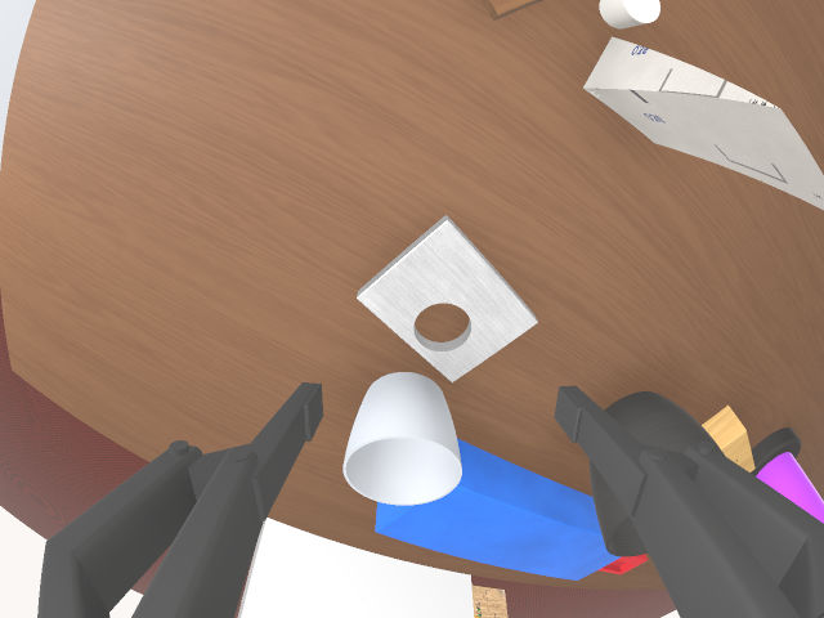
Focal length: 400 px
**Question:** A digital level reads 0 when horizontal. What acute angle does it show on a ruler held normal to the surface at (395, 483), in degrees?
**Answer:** 4

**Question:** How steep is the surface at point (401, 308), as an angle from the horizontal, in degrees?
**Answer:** 0

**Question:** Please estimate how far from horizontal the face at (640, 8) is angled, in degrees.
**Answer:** 0

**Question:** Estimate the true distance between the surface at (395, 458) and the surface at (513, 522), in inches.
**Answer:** 4

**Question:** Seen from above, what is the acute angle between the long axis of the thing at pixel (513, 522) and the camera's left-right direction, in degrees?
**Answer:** 35

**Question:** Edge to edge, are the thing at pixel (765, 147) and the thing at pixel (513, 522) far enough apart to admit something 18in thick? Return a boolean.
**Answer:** false

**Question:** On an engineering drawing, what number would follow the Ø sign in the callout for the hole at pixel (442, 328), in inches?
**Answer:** 1

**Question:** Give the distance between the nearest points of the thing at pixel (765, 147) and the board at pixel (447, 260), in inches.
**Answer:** 4

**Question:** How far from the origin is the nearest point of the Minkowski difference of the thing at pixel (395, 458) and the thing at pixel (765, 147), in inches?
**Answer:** 7

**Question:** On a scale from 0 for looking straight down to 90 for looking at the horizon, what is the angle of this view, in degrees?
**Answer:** 30

